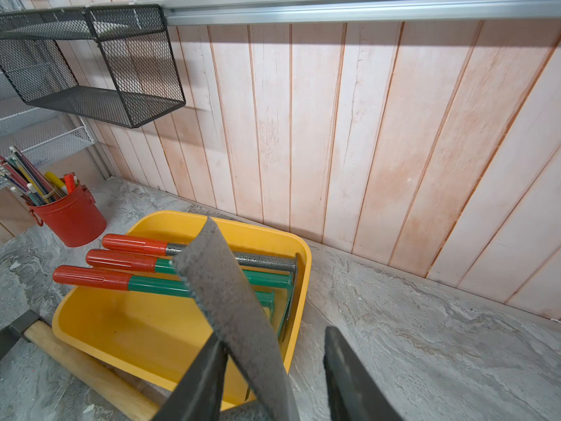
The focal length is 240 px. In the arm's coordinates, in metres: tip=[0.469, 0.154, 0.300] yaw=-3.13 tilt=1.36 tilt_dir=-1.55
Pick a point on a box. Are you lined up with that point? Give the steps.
Box: pixel (304, 255)
Spot straight below the gripper: below the picture
Error right in the picture ≈ 0.030 m
Error up in the picture ≈ 0.225 m
Picture right, in the arm's axes = (cos(yaw), sin(yaw)) = (cos(-3.13), sin(-3.13)) = (-1.000, -0.012)
Picture up, in the arm's axes = (-sin(yaw), cos(yaw)) = (0.012, -1.000)
Move = error right · picture right + error up · picture up = 0.030 · (-1.000, -0.012) + 0.225 · (0.012, -1.000) = (-0.027, -0.225) m
Goal = tip + move = (0.469, 0.154) + (-0.027, -0.225) = (0.442, -0.071) m
Distance to move = √((-0.027)² + (-0.225)²) = 0.227 m
Lined up (within 0.02 m)? 0.227 ≥ 0.02, so no
